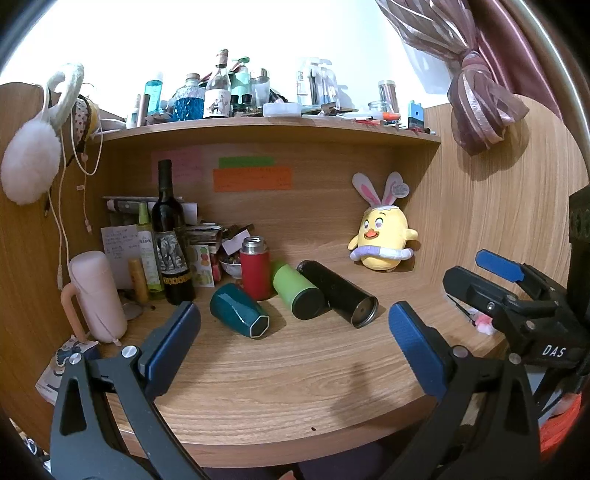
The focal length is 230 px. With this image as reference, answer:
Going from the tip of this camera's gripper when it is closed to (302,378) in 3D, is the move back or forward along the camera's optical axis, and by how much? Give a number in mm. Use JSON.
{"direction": "forward", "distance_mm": 135}

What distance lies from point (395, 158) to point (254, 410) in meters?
0.710

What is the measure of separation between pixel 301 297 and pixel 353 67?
693 millimetres

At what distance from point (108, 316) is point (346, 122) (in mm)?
543

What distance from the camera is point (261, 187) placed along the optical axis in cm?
59.5

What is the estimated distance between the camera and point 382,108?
49.0cm

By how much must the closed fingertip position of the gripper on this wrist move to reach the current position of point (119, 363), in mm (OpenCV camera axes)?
(-64, 11, -76)

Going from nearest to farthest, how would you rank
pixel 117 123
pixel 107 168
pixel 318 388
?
pixel 318 388, pixel 117 123, pixel 107 168

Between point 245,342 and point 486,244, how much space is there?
1.622 feet

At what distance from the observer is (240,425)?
0.615 feet

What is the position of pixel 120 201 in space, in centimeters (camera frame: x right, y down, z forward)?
(-38.1, -8.3, 38.0)

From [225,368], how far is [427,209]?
1.862ft

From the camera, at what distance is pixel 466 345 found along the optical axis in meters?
0.279

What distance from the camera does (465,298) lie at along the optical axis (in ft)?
0.348

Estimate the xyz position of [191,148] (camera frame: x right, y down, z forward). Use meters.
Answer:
(-0.274, -0.239, 0.520)

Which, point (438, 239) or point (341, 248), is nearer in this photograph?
point (438, 239)

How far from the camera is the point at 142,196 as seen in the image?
51.7 centimetres

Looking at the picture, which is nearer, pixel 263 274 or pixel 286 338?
pixel 286 338

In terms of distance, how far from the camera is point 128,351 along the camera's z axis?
6.2 centimetres

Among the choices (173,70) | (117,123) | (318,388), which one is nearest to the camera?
(318,388)

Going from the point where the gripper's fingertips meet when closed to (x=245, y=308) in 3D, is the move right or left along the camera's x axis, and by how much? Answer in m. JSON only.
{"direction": "left", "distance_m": 0.078}

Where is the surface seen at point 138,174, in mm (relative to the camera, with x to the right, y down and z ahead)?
(-432, -179, 498)

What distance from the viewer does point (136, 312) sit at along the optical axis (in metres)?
0.373

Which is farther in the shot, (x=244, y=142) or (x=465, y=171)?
(x=244, y=142)

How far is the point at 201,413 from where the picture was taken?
19.5 centimetres

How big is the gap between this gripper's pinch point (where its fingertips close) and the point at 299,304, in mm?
268

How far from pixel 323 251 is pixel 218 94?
1.672ft
